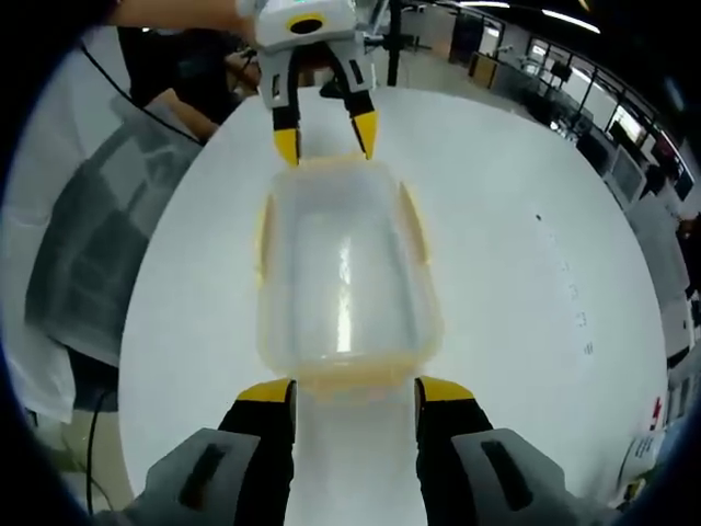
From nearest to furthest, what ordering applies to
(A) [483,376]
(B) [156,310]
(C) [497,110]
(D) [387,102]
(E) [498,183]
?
1. (A) [483,376]
2. (B) [156,310]
3. (E) [498,183]
4. (D) [387,102]
5. (C) [497,110]

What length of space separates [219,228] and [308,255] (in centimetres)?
12.6

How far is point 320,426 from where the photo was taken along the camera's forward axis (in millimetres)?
155

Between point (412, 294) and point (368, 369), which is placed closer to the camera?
point (368, 369)

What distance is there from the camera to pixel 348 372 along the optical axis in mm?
178

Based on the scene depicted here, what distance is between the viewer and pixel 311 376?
176 millimetres

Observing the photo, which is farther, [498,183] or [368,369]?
[498,183]

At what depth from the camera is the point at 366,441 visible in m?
0.150

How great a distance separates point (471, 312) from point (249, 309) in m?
0.213

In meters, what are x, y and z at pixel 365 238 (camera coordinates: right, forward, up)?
(0.012, 0.241, 0.032)

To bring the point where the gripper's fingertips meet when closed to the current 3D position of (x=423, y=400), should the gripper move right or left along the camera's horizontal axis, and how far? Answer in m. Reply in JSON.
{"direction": "right", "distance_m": 0.017}

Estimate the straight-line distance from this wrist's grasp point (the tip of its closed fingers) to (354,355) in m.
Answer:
0.061

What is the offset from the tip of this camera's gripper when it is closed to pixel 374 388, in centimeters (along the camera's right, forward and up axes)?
(0.5, 4.4, -4.2)

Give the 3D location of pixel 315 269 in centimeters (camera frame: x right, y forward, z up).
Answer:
(-3.7, 22.3, 0.0)

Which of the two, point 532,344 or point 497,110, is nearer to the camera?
point 532,344

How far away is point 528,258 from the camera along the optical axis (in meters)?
0.234

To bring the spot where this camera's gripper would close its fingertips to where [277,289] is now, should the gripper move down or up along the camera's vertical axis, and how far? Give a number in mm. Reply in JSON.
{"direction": "up", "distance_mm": 36}

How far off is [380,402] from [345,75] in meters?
0.280

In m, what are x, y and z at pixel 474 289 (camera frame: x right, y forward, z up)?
(0.123, 0.214, -0.021)

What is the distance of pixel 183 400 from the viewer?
0.153 meters

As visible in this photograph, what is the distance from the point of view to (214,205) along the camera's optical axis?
26.8 centimetres

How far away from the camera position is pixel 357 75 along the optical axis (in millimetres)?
150

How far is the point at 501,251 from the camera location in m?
0.237

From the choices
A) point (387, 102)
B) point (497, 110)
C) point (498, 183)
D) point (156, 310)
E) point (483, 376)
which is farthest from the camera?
point (497, 110)

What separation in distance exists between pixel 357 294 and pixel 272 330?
0.085 metres

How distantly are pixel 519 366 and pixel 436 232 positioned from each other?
0.172 meters

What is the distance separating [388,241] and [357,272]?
48mm
